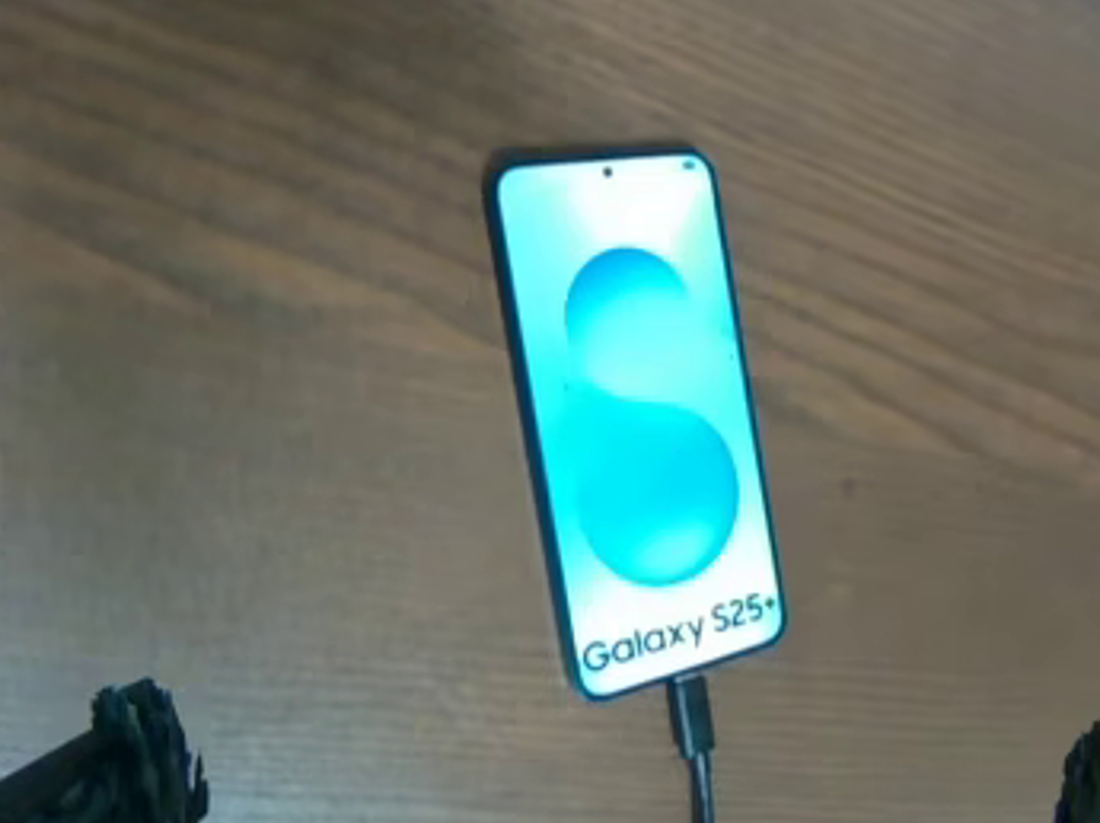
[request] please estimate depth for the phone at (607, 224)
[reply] Approximately 30.7 cm
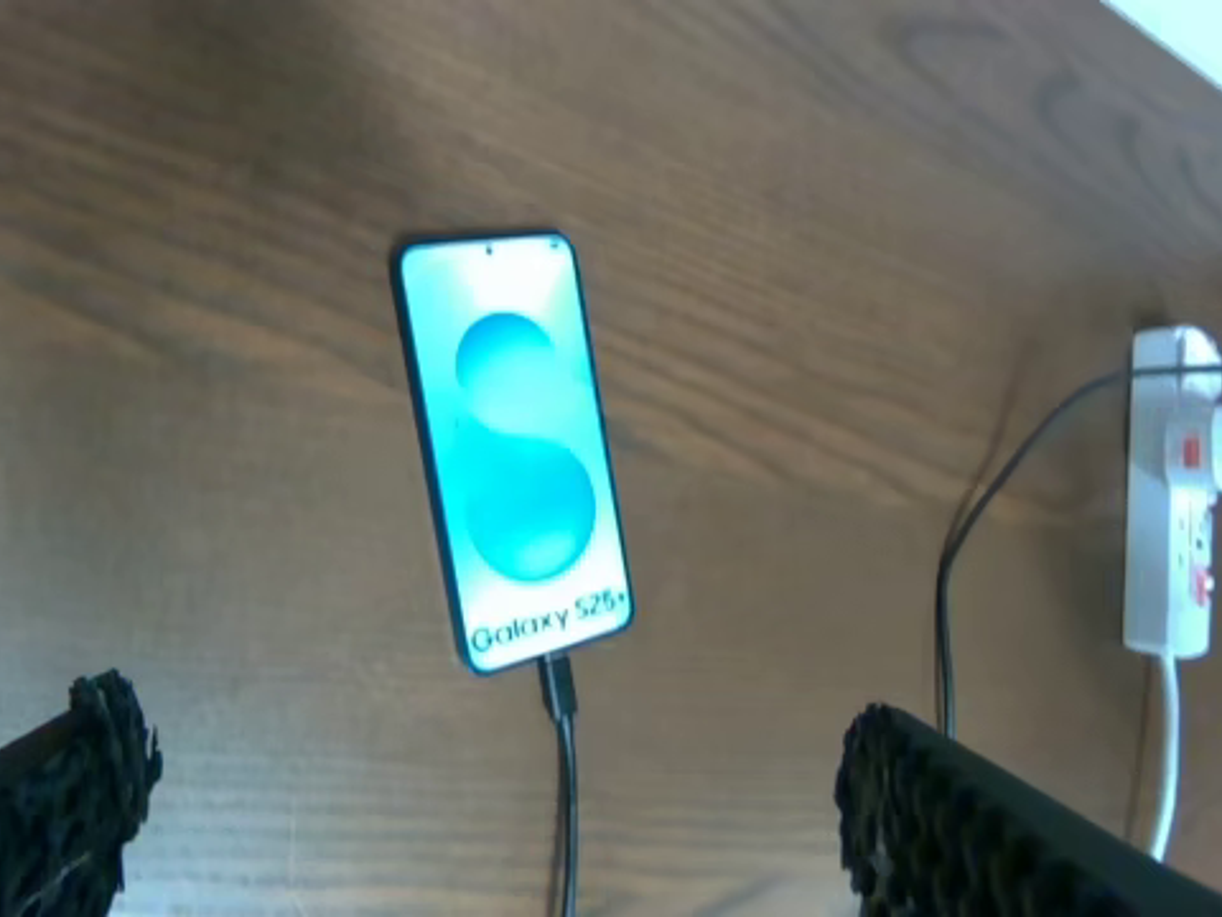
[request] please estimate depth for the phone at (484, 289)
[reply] Approximately 30.4 cm
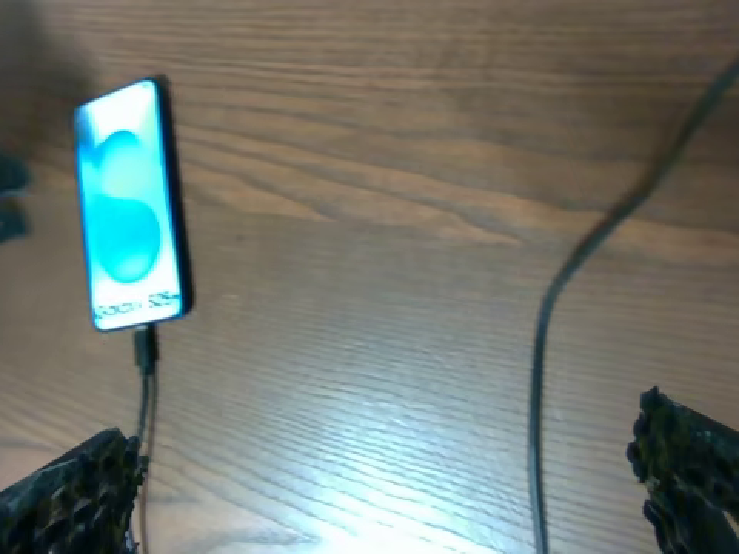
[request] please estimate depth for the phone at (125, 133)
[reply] Approximately 31.8 cm
